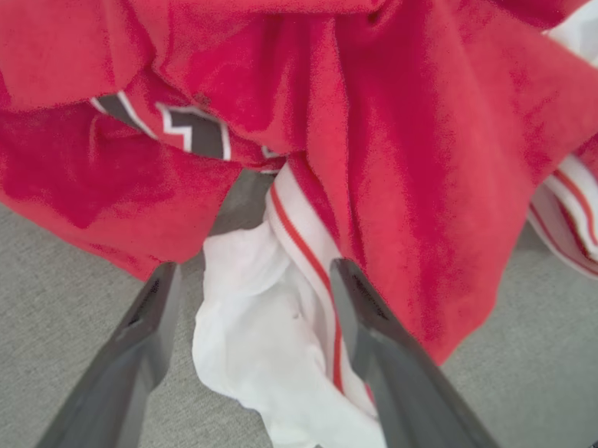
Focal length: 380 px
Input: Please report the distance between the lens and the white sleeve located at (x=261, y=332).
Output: ~6.1 inches
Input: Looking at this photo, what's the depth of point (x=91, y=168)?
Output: ~5.7 inches
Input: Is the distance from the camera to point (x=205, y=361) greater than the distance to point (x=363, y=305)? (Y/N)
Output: Y
